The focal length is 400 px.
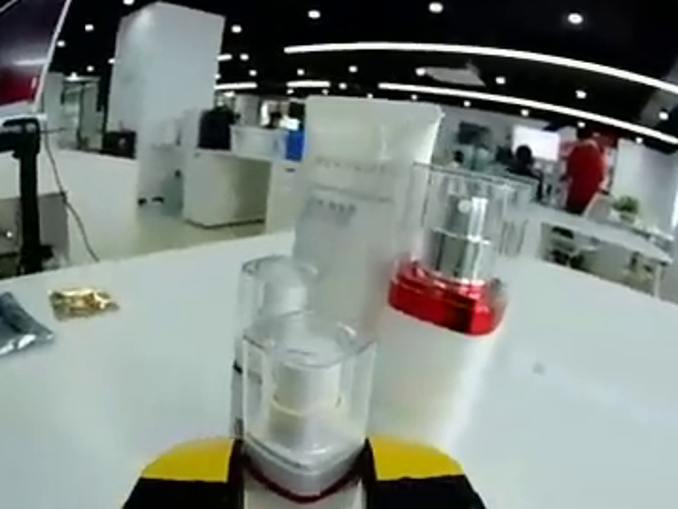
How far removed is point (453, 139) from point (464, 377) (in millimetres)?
5583

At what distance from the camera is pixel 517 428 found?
247mm

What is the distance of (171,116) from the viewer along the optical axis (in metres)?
4.08

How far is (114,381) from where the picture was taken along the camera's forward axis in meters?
0.23

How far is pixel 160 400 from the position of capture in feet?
0.74

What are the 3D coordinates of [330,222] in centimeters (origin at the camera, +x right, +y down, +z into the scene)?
(-0.3, -1.2, 15.1)

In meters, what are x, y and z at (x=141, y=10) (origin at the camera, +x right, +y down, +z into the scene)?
(-2.309, -3.014, 3.761)

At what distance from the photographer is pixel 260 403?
9.3 cm

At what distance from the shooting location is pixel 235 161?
360.4 cm

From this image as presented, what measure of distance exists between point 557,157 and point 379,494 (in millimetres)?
5132

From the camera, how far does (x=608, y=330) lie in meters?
0.46

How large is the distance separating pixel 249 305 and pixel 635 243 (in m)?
2.57

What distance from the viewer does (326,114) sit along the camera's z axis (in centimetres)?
15.3

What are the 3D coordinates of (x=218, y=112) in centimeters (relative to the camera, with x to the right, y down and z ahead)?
(-109.7, -133.7, 345.2)

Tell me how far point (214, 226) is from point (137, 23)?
2.82 meters

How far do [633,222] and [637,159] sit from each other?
124.6 centimetres

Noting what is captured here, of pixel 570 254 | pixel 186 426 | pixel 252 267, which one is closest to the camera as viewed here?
pixel 252 267

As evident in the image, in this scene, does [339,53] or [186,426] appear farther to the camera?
[339,53]

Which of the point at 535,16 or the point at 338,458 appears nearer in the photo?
the point at 338,458

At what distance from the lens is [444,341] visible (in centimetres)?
11.6

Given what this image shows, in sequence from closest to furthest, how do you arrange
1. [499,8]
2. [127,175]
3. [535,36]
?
1. [127,175]
2. [499,8]
3. [535,36]

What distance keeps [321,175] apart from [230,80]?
5.68m
